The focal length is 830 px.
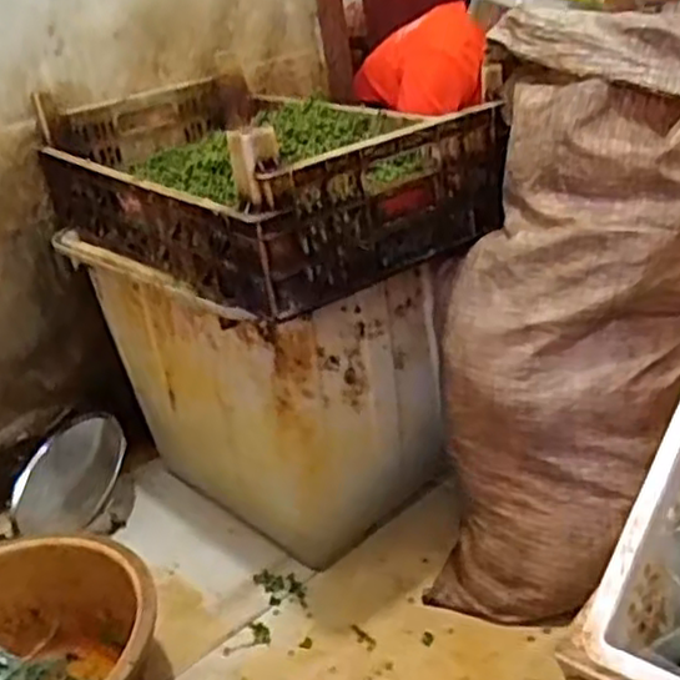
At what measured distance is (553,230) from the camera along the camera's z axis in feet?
2.929

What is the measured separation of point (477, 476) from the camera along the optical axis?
1055mm

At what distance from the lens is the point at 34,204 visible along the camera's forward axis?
1.326m

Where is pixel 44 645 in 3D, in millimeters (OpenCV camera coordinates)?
(-383, 396, 1123)

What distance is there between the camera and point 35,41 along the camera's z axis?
123.1cm

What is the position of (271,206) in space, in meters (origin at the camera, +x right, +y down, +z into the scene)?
(-0.068, -0.134, 0.829)

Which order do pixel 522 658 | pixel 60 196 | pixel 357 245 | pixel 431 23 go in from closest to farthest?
1. pixel 357 245
2. pixel 522 658
3. pixel 60 196
4. pixel 431 23

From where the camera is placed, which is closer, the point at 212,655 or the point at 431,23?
the point at 212,655

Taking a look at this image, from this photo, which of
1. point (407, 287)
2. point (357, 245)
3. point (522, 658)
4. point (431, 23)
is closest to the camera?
point (357, 245)

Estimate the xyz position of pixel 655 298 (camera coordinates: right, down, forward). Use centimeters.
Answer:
(34.3, -4.5, 88.7)

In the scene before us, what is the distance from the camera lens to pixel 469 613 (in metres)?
1.070

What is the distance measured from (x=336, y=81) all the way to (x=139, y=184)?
0.833 metres

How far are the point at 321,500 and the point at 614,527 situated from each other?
14.93 inches

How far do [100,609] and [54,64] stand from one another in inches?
31.22

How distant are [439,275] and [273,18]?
694mm

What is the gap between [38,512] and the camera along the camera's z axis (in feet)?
4.456

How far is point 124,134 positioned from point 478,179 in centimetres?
65.5

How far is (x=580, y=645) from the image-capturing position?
0.624 metres

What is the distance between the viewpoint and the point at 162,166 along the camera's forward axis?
1.360 meters

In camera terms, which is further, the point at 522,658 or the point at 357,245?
the point at 522,658

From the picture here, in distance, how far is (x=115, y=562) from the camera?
3.633 feet

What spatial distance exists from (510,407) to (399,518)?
13.79 inches

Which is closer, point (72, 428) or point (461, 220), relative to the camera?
point (461, 220)
